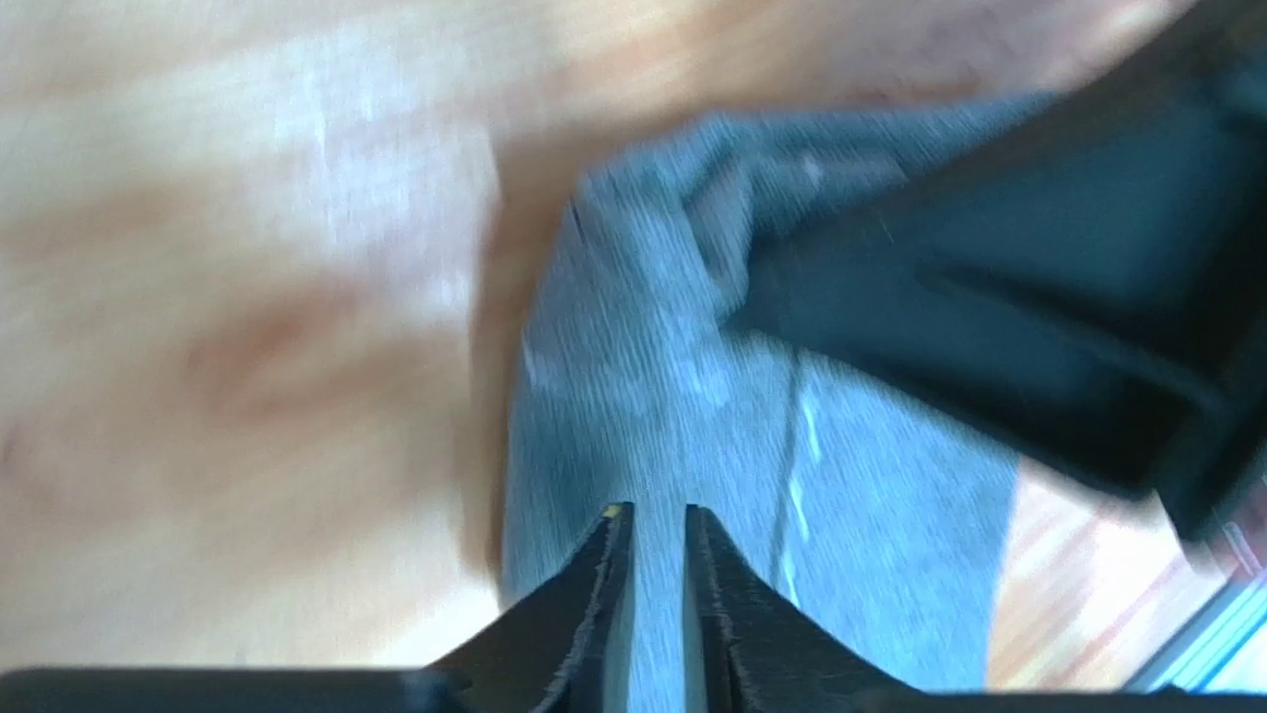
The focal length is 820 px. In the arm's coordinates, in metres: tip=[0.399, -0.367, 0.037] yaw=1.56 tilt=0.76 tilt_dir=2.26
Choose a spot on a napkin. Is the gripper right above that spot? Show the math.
Napkin: at (678, 415)
Going straight down, the gripper lands at: (631, 507)
Gap right in the picture: about 0.010 m
Gap up in the picture: about 0.017 m
Picture right, in the arm's axes = (cos(yaw), sin(yaw)) = (cos(1.56), sin(1.56)) = (0.011, 1.000)
Picture up, in the arm's axes = (-sin(yaw), cos(yaw)) = (-1.000, 0.011)
Move = gap right * picture right + gap up * picture up = 0.010 * (0.011, 1.000) + 0.017 * (-1.000, 0.011) = (-0.017, 0.010) m
Target = tip + move = (0.399, -0.367) + (-0.017, 0.010) = (0.382, -0.357) m
Distance to move = sqrt((-0.017)^2 + 0.010^2) = 0.01972 m
Lined up (within 0.02 m)? 0.01972 < 0.02, so yes
